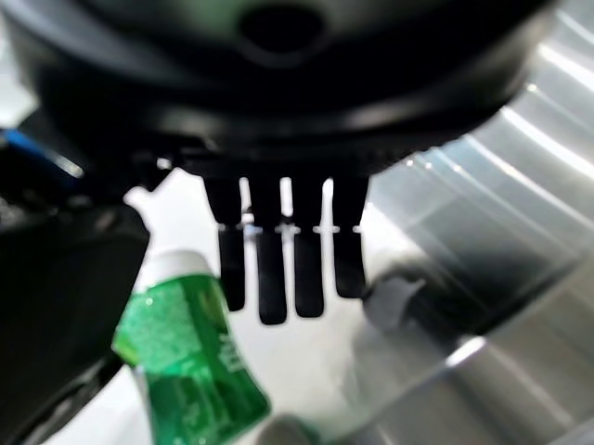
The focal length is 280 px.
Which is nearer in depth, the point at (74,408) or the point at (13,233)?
The point at (13,233)
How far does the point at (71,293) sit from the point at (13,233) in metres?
0.019m
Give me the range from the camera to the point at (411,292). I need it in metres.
0.160m
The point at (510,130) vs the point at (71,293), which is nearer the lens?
The point at (71,293)
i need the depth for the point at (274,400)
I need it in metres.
0.165m
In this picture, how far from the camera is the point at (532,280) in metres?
0.135m
